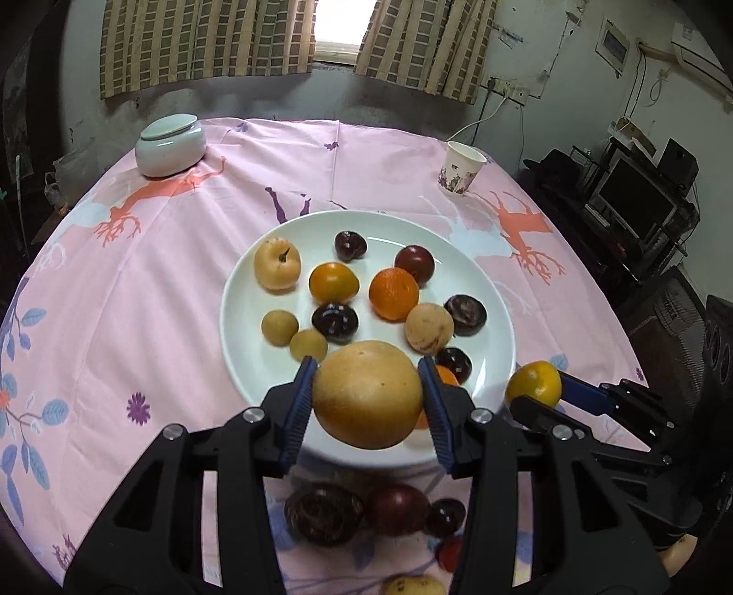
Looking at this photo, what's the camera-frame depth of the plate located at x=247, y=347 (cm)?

19.5 centimetres.

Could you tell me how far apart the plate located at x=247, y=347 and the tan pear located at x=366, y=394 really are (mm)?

136 millimetres.

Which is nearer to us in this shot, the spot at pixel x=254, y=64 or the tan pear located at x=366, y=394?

The tan pear located at x=366, y=394.

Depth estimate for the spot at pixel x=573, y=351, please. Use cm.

26.7 centimetres.

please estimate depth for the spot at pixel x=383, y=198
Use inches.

15.8 inches.

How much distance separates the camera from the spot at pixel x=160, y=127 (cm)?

31.0 centimetres.

